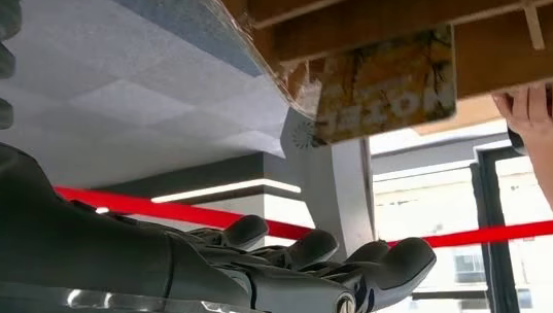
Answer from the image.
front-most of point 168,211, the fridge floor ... Not in view.
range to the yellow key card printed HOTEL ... 0.16 m.
